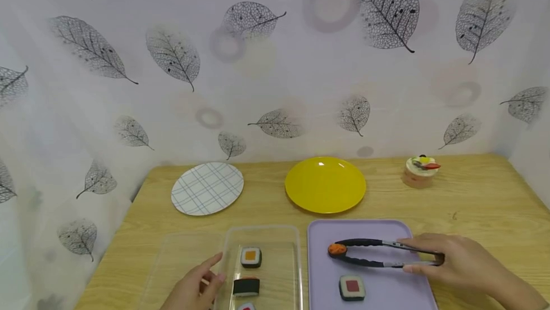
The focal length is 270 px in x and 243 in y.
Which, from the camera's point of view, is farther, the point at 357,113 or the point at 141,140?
the point at 141,140

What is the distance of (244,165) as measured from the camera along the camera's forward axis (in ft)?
2.52

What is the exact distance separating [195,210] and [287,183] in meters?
0.25

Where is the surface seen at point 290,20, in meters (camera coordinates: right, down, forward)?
(0.027, -0.273, 0.499)

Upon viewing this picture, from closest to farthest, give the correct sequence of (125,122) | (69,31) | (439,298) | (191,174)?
(439,298)
(69,31)
(125,122)
(191,174)

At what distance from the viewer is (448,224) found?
575mm

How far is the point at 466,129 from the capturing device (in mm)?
663

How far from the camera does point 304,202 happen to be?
63.8cm

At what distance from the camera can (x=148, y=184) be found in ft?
2.48

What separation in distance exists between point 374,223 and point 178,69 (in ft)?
1.86

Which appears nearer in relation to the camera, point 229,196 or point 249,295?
point 249,295

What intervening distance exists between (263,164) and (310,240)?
0.28 m

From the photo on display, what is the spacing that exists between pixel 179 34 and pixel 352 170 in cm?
49.6

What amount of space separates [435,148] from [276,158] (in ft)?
1.38

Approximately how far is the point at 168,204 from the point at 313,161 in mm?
397

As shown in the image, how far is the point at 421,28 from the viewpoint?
19.77 inches

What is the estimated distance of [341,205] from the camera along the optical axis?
0.63 metres

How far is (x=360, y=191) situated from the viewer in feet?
2.09

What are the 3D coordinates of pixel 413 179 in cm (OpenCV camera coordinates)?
(33.6, 6.7, 64.7)

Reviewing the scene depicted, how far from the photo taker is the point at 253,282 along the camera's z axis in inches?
19.78

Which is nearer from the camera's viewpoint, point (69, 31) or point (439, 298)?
point (439, 298)

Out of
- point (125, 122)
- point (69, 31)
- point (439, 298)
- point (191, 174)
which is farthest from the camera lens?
point (191, 174)

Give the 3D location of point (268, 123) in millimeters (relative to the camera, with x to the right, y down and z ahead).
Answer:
(-18, -88, 679)
